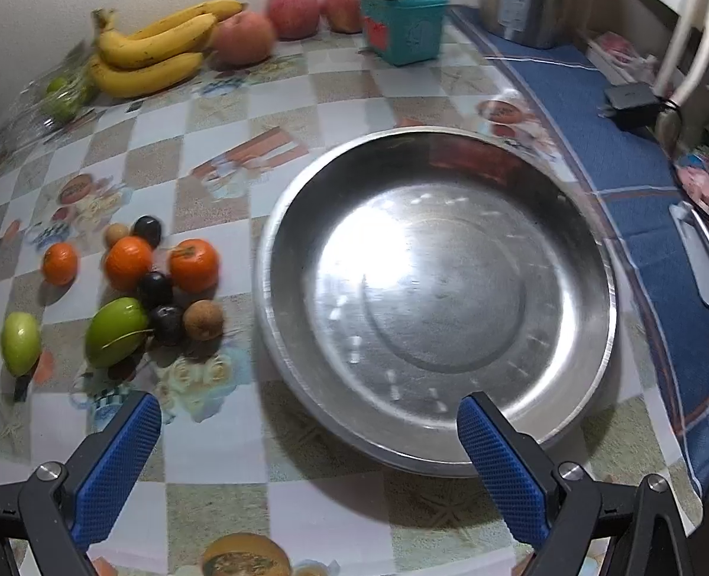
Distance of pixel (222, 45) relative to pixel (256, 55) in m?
0.042
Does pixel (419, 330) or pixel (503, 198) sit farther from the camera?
pixel (503, 198)
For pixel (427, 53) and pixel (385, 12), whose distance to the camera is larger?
pixel (427, 53)
